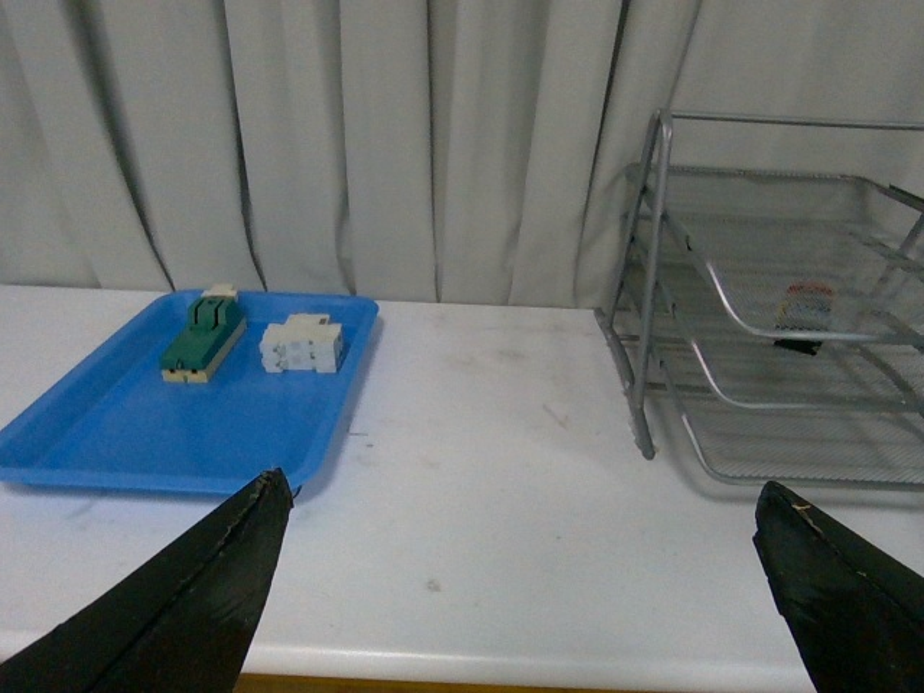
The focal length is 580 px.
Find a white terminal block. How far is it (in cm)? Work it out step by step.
Pixel: (301, 347)
Opposite edges: (260, 343), (342, 343)
Size in pixels = 342 - 260 = 82 px
True size: about 8.3 cm
Distance = focal length * true size / size in pixels = 580 * 8.3 / 82 = 58.7 cm
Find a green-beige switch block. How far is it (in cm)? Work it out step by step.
Pixel: (202, 337)
Opposite edges: (184, 326), (228, 352)
Size in pixels = sqrt((228 - 184)^2 + (352 - 326)^2) = 51 px
True size: about 5.4 cm
Distance = focal length * true size / size in pixels = 580 * 5.4 / 51 = 61.4 cm
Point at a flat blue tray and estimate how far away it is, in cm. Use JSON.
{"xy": [87, 432], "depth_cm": 51.1}
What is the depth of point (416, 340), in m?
0.674
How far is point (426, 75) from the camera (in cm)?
59.3
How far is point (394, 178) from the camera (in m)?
0.650
